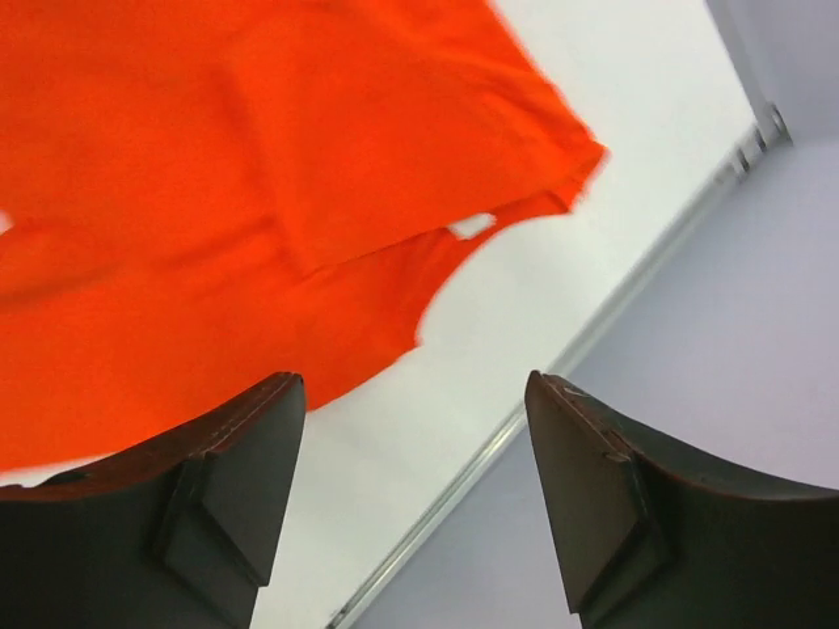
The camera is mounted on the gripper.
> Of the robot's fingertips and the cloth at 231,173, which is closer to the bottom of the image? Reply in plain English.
The robot's fingertips are nearer the bottom of the image than the cloth at 231,173.
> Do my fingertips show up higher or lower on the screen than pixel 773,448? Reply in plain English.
The fingertips are higher in the 2D image.
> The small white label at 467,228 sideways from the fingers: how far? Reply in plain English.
The side offset from the fingertips to the small white label at 467,228 works out to 4.0 centimeters to the right.
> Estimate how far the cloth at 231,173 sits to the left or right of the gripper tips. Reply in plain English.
The sideways correction needed to align the end effector with the cloth at 231,173 is 10.8 centimeters to the left.
